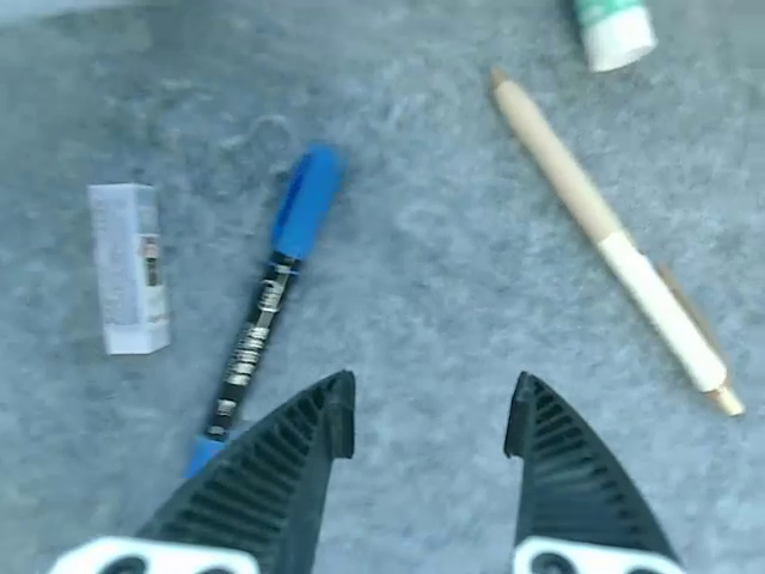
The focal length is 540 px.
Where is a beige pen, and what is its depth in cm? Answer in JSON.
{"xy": [610, 257], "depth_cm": 18.7}
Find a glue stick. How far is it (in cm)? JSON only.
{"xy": [612, 25], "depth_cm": 17.4}
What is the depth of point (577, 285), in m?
0.20
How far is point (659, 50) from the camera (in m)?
0.19
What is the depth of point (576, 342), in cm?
19.7
